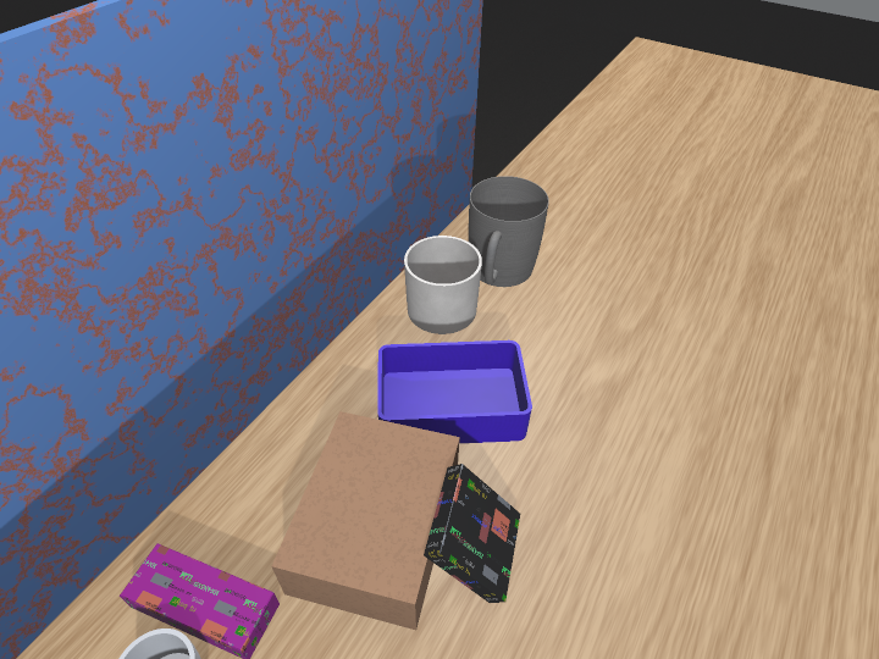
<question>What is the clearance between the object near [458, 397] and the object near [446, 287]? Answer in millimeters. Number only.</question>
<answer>49</answer>
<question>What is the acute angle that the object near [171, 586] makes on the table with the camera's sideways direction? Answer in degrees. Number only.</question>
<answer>21</answer>
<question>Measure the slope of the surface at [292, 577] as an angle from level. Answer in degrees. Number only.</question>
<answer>89</answer>
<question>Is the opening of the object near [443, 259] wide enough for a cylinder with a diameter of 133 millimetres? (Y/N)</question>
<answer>N</answer>
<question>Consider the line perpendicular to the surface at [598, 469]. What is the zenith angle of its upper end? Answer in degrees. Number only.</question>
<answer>0</answer>
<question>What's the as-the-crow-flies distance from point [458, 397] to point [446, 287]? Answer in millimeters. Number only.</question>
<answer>109</answer>
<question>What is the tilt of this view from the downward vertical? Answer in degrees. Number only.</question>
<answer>43</answer>
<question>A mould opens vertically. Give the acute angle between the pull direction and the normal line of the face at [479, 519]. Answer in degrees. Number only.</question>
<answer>48</answer>
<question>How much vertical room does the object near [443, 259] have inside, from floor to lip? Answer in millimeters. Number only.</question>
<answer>69</answer>
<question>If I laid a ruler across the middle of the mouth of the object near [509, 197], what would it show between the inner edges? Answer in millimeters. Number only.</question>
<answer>84</answer>
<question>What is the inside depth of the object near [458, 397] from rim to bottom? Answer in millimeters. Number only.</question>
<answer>39</answer>
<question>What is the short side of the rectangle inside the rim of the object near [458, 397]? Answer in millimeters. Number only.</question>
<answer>81</answer>
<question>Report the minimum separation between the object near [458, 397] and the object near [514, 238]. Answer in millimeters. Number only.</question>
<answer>91</answer>
